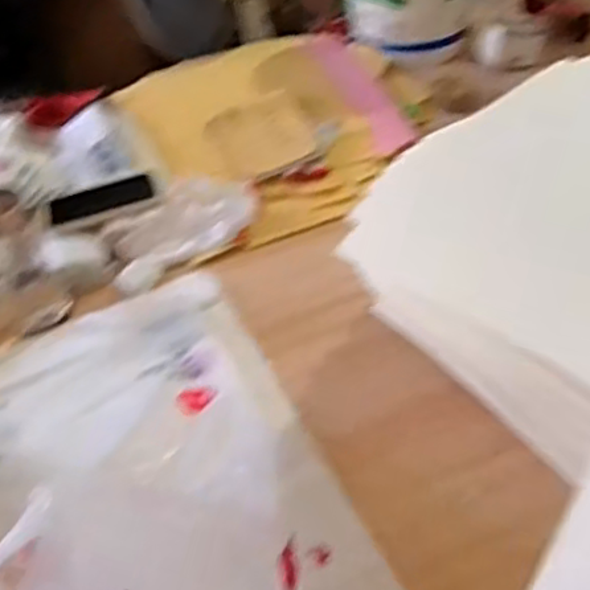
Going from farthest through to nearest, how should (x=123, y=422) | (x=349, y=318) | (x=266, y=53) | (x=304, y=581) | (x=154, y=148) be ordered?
(x=266, y=53) > (x=154, y=148) > (x=349, y=318) > (x=123, y=422) > (x=304, y=581)

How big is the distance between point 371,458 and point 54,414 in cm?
34.9

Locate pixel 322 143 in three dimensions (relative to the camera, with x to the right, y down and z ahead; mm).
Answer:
(41, -232, 1181)

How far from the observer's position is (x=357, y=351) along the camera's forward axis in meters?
0.882

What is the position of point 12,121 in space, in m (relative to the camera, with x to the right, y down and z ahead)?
(-0.461, -0.284, 1.255)

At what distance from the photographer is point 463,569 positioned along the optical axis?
2.382 feet

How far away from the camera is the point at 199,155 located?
1.179 meters

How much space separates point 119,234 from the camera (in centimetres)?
104.7

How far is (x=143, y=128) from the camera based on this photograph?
121.8cm

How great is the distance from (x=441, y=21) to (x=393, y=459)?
85.2cm

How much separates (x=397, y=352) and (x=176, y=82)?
69.6 centimetres

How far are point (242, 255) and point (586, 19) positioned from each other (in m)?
0.802

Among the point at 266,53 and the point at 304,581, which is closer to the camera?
the point at 304,581

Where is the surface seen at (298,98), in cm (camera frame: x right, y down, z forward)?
(0.5, -31.9, 124.6)

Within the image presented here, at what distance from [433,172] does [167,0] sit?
1.034 m

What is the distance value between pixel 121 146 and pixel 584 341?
0.767m

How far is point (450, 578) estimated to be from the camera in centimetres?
72.8

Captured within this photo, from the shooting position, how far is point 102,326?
97.2cm

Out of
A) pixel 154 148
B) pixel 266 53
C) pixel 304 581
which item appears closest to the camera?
pixel 304 581

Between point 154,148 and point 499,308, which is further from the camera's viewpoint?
point 154,148

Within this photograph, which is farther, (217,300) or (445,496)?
(217,300)

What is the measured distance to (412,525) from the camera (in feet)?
2.497

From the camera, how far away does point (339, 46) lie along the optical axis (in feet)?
4.598
